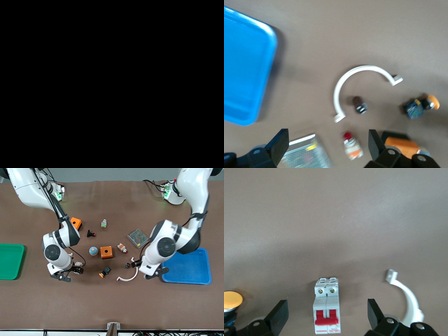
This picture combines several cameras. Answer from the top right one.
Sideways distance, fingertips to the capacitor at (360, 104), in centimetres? Right 6.5 cm
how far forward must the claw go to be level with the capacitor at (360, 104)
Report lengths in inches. 6.0 in
